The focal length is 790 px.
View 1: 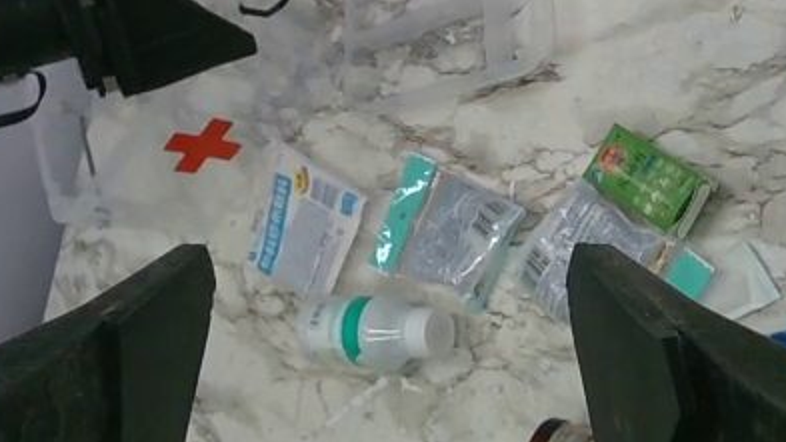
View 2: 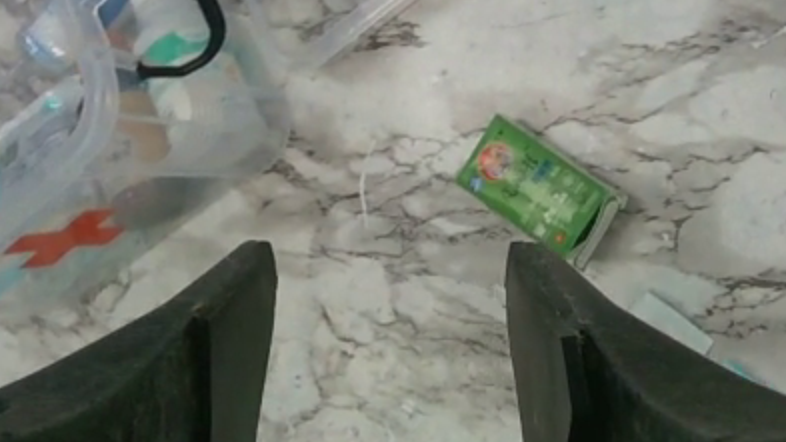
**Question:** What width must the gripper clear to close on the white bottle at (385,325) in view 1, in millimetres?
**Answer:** 45 millimetres

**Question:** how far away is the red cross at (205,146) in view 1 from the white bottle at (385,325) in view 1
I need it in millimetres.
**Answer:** 291 millimetres

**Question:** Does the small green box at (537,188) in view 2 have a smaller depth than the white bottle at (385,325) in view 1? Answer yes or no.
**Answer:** yes

